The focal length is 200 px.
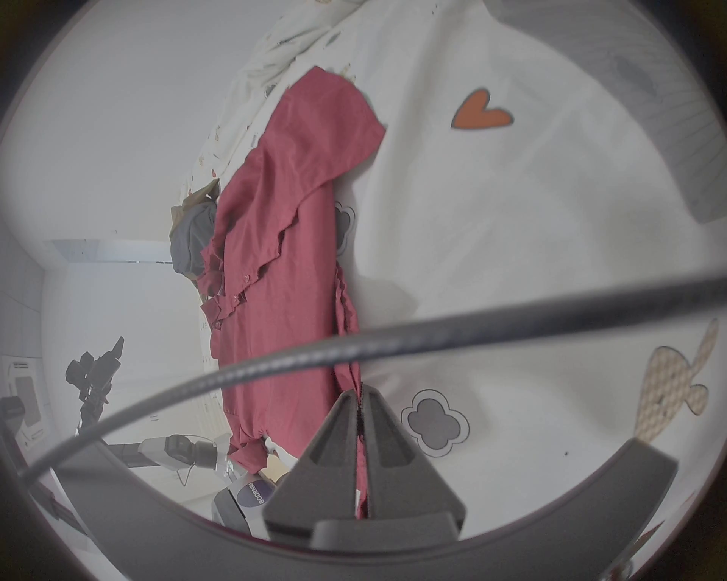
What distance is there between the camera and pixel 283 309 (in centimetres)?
19.0

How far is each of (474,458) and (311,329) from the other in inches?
5.57

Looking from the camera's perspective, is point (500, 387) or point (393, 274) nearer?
point (500, 387)

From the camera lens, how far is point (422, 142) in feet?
0.33

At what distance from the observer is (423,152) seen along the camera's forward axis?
102mm

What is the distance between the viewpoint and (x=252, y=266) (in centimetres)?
25.4

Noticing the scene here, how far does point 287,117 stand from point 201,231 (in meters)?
0.57

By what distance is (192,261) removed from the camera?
55.9 cm

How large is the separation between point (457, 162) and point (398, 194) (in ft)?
0.13

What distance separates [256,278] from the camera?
9.68 inches

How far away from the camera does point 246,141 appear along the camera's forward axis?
1.322 feet

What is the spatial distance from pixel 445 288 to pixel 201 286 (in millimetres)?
517

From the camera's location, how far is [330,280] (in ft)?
0.46

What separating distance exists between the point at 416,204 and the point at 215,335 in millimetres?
592

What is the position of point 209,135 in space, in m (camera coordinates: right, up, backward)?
(-0.679, 0.687, -0.580)

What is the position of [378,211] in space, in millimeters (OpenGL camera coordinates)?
(10, 53, -125)

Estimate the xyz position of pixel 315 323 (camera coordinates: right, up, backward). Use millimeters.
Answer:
(-34, -23, -138)

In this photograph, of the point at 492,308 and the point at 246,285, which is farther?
the point at 246,285

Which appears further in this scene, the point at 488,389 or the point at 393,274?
the point at 393,274

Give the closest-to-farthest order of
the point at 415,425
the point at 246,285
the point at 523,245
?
the point at 523,245, the point at 415,425, the point at 246,285

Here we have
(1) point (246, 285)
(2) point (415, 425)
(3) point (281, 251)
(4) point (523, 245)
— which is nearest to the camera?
(4) point (523, 245)

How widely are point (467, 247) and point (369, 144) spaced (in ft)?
0.35

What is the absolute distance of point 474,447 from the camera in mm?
88
